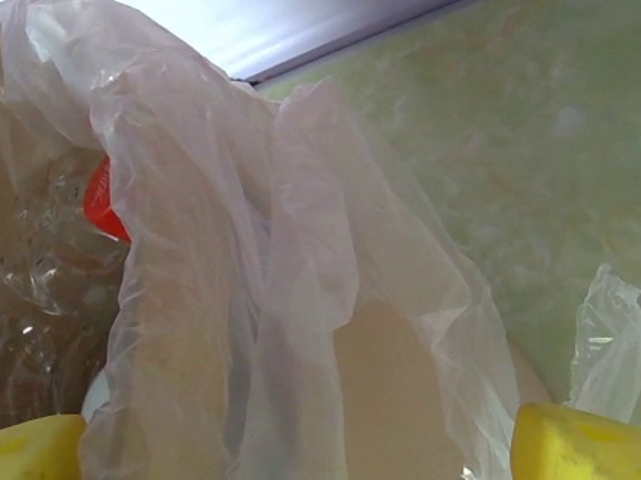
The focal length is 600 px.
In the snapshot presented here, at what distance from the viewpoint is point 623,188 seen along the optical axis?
33.3cm

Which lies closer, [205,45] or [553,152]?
[553,152]

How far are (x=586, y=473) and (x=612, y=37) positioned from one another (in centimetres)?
35.6

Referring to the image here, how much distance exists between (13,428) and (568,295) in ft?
1.01

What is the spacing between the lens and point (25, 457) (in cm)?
7.6

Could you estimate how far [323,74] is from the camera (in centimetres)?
50.2

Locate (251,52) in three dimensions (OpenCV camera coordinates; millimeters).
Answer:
(-63, -172, 536)

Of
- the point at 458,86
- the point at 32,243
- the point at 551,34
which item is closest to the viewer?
the point at 32,243

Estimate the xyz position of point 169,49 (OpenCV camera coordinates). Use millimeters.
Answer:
(-28, -36, 108)

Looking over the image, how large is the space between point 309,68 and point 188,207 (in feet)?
1.47

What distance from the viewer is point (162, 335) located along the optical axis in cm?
8.6

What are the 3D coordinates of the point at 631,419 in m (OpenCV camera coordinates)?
(0.150, 0.087, 0.299)

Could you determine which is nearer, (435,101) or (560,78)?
(560,78)

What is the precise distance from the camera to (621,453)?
0.249ft

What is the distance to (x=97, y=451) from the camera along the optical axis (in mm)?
77

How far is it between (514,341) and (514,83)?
0.17m

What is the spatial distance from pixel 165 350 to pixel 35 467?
0.072 feet

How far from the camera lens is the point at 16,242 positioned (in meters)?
0.23

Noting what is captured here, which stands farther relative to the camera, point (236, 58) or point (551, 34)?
point (236, 58)

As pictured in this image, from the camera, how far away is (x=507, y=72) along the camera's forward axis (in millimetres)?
398

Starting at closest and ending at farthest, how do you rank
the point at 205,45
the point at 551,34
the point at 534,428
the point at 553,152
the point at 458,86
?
the point at 534,428
the point at 553,152
the point at 551,34
the point at 458,86
the point at 205,45

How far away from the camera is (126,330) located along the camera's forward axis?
8.4cm

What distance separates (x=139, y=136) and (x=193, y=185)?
0.039 ft
